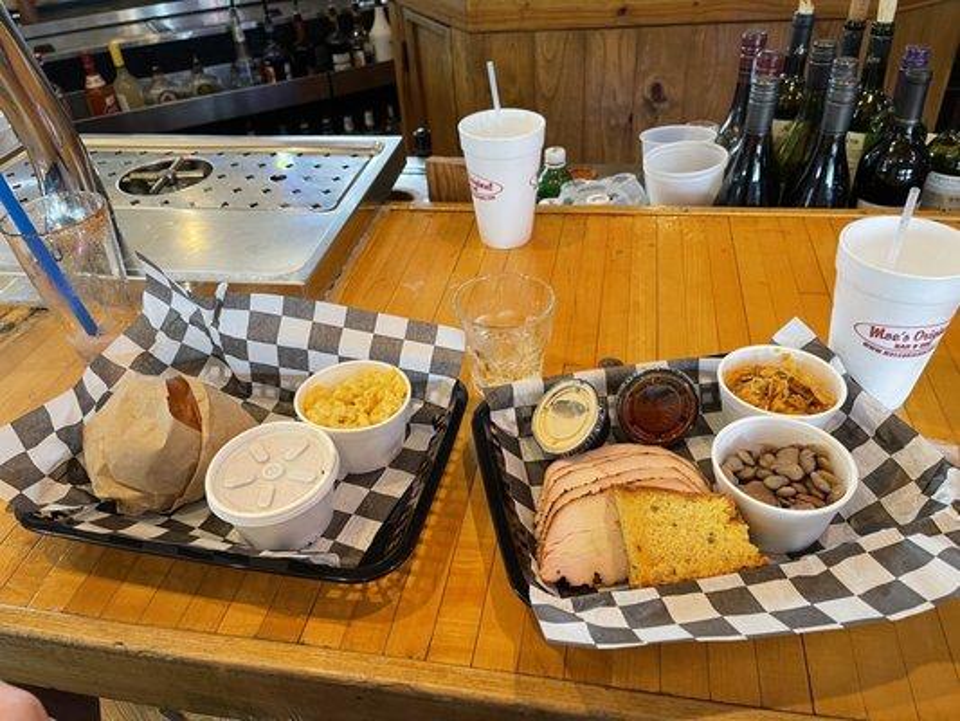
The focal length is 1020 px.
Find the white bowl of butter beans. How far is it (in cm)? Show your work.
Pixel: (784, 478)
Edge pixels: (721, 431), (833, 516)
Size in the image = √((833 − 721)² + (516 − 431)²) = 141 px
Actual size ≈ 9.6 cm
Depth = focal length × actual size ÷ size in the image = 1020 × 9.6 ÷ 141 = 69.4 cm
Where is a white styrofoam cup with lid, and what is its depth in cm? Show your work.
Pixel: (503, 172)
Edge pixels: (501, 109), (505, 247)
Size in the image = √((505 − 501)² + (247 − 109)²) = 138 px
Actual size ≈ 14.4 cm
Depth = focal length × actual size ÷ size in the image = 1020 × 14.4 ÷ 138 = 106.4 cm
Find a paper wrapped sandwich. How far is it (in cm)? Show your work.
Pixel: (157, 442)
Edge pixels: (92, 483), (229, 397)
Size in the image = √((229 − 92)² + (483 − 397)²) = 162 px
Actual size ≈ 11.9 cm
Depth = focal length × actual size ÷ size in the image = 1020 × 11.9 ÷ 162 = 74.9 cm
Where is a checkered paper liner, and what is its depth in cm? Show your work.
Pixel: (786, 590)
Edge pixels: (508, 525), (959, 532)
Size in the image = √((959 − 508)² + (532 − 525)²) = 451 px
Actual size ≈ 28.9 cm
Depth = focal length × actual size ÷ size in the image = 1020 × 28.9 ÷ 451 = 65.4 cm
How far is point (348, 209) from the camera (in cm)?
113.9
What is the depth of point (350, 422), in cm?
78.0
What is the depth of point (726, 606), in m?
0.646
